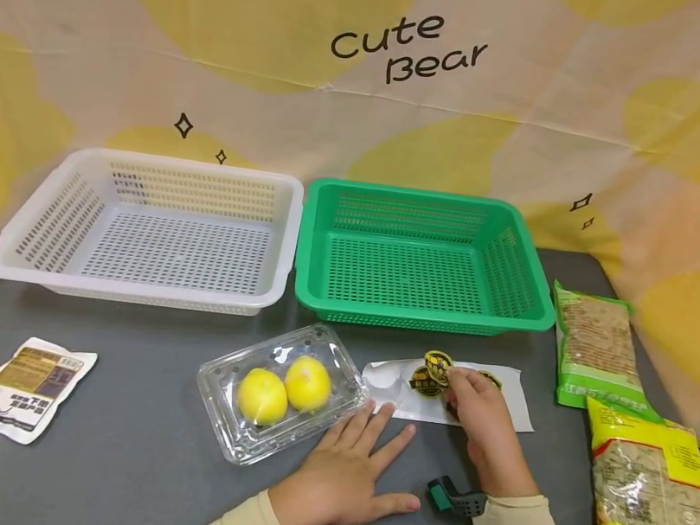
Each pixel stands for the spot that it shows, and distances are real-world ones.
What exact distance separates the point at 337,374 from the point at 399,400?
0.106m

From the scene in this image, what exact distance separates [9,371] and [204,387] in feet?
0.810

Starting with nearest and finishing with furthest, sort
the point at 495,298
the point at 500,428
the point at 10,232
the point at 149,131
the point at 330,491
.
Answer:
the point at 330,491 < the point at 500,428 < the point at 10,232 < the point at 149,131 < the point at 495,298

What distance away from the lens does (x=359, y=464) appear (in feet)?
1.485

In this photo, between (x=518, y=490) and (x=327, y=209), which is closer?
(x=518, y=490)

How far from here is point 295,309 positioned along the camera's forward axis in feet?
2.037

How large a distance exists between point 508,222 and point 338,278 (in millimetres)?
304

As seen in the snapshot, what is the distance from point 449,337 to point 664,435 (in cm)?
29.3

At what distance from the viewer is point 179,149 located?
62.6 centimetres

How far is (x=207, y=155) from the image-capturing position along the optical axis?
63.5 centimetres

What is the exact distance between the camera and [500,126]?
0.601 m

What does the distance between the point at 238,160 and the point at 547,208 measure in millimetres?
524

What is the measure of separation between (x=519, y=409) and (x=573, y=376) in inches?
3.90

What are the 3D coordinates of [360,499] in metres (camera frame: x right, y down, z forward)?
(0.010, 0.270, 0.414)

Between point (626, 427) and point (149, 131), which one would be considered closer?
point (626, 427)

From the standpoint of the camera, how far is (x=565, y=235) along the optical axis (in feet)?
2.499

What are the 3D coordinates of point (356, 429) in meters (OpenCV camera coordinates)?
(0.008, 0.225, 0.489)

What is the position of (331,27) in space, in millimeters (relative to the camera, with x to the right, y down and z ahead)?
(-21, -299, 474)

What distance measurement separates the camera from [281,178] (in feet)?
2.135

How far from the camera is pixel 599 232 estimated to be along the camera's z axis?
0.738m

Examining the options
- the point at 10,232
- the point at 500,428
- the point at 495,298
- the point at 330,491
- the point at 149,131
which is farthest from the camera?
the point at 495,298

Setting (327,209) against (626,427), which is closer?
(626,427)

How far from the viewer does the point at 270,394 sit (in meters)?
0.475
